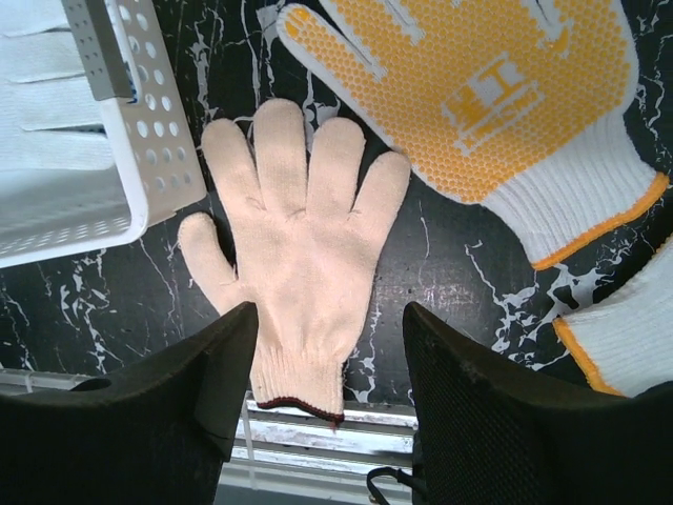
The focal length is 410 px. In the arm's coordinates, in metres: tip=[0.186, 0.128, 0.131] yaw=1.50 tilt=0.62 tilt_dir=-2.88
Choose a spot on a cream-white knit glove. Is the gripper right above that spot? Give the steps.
Cream-white knit glove: pixel (309, 242)
Spot straight below the gripper: (375, 239)
Error right in the image: about -0.042 m
Error up in the image: about -0.005 m
Image right, in the arm's axes = (cos(yaw), sin(yaw)) = (cos(1.50), sin(1.50)) = (0.071, 0.997)
Image up, in the arm's axes = (-sin(yaw), cos(yaw)) = (-0.997, 0.071)
Move = error right * image right + error up * image up = -0.042 * (0.071, 0.997) + (-0.005) * (-0.997, 0.071) = (0.002, -0.042) m
Goal = tip + move = (0.186, 0.128) + (0.002, -0.042) = (0.188, 0.086) m
Distance to move = sqrt(0.002^2 + (-0.042)^2) = 0.042 m
Lined up (within 0.02 m)? 0.042 >= 0.02, so no
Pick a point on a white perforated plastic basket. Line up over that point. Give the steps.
White perforated plastic basket: pixel (59, 213)
Spot straight below the gripper: (375, 239)
Error right in the image: about -0.237 m
Error up in the image: about 0.006 m
Image right, in the arm's axes = (cos(yaw), sin(yaw)) = (cos(1.50), sin(1.50)) = (0.071, 0.997)
Image up, in the arm's axes = (-sin(yaw), cos(yaw)) = (-0.997, 0.071)
Move = error right * image right + error up * image up = -0.237 * (0.071, 0.997) + 0.006 * (-0.997, 0.071) = (-0.023, -0.236) m
Goal = tip + move = (0.186, 0.128) + (-0.023, -0.236) = (0.163, -0.108) m
Distance to move = sqrt((-0.023)^2 + (-0.236)^2) = 0.237 m
Lined up before moving (within 0.02 m)? 0.237 >= 0.02, so no
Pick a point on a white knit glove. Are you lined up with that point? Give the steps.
White knit glove: pixel (617, 339)
Spot straight below the gripper: (375, 239)
Error right in the image: about 0.144 m
Error up in the image: about -0.051 m
Image right, in the arm's axes = (cos(yaw), sin(yaw)) = (cos(1.50), sin(1.50)) = (0.071, 0.997)
Image up, in the arm's axes = (-sin(yaw), cos(yaw)) = (-0.997, 0.071)
Move = error right * image right + error up * image up = 0.144 * (0.071, 0.997) + (-0.051) * (-0.997, 0.071) = (0.061, 0.140) m
Goal = tip + move = (0.186, 0.128) + (0.061, 0.140) = (0.247, 0.268) m
Distance to move = sqrt(0.061^2 + 0.140^2) = 0.153 m
Lined up (within 0.02 m)? 0.153 >= 0.02, so no
